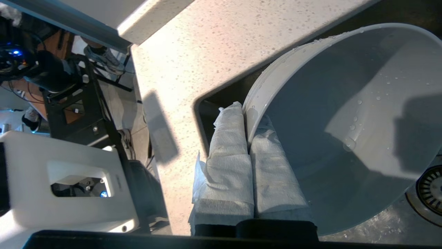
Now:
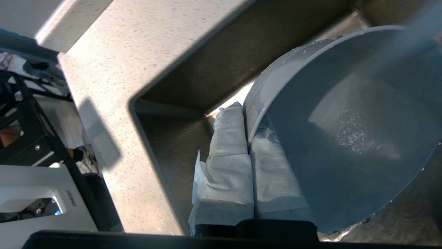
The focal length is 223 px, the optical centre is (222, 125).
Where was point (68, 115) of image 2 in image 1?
[113, 98]
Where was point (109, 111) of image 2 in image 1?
[173, 108]
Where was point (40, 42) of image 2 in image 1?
[121, 33]
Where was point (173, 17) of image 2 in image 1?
[256, 24]
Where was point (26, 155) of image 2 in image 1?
[84, 134]
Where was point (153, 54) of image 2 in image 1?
[228, 58]
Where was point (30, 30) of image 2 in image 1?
[115, 21]
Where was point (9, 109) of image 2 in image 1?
[76, 89]
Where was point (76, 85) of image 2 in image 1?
[144, 77]
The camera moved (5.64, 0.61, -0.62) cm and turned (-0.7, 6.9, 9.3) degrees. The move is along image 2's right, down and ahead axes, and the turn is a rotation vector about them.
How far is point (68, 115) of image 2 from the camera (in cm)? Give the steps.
Match in image 1: (113, 98)
Lens distortion: small
With the camera's turn undone = (113, 98) rotated by (0.7, -6.9, -9.3) degrees = (74, 115)
Shift in x = 74 - 68 = 6 px, too small to triangulate
Depth by eye ~ 150.6 cm
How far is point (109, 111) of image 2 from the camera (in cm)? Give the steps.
Match in image 1: (173, 108)
Lens distortion: small
With the camera's turn undone = (173, 108) rotated by (0.7, -6.9, -9.3) degrees = (142, 115)
Shift in x = 142 - 109 = 33 px
Pixels from centre = 142 - 222 = -80 px
Depth = (focal length * move right - pixels from centre * move ahead) / shift = (223 * 5.64 - (-80) * (-0.62)) / 33 = (1257.72 - 49.6) / 33 = 1208.12 / 33 = 36.6 cm
